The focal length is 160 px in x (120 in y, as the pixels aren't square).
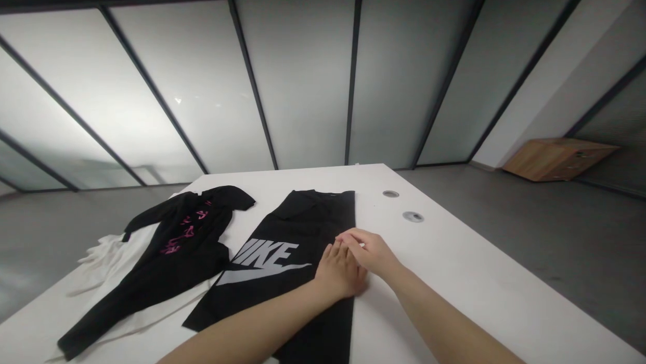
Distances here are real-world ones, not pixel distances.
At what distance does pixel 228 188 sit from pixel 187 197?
0.195 metres

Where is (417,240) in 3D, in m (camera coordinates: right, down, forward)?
(0.280, 0.230, 0.510)

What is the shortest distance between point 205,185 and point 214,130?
4.643 feet

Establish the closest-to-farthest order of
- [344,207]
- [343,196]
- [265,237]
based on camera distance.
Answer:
[265,237], [344,207], [343,196]

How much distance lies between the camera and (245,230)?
560 millimetres

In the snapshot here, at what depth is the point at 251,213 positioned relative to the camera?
0.644m

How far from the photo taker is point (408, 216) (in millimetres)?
627

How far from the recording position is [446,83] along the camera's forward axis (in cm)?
185.3

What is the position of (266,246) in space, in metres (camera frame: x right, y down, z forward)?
(-0.179, 0.269, 0.498)

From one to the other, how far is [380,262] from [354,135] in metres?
2.079

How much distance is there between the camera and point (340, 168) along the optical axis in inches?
41.49

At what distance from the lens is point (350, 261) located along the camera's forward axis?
0.414 m

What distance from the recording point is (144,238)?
478 mm

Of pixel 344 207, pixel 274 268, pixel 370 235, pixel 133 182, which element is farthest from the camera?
pixel 133 182

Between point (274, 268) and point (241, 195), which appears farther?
point (241, 195)

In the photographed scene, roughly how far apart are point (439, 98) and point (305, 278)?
2610mm

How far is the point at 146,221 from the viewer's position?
539mm

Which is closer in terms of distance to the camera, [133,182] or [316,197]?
[316,197]

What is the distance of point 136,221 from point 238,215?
36.3 cm

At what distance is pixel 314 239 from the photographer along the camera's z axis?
0.518 metres

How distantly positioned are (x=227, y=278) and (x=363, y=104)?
222.3 centimetres

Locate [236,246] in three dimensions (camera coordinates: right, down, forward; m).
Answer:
(-0.277, 0.271, 0.494)

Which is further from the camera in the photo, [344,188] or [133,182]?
[133,182]
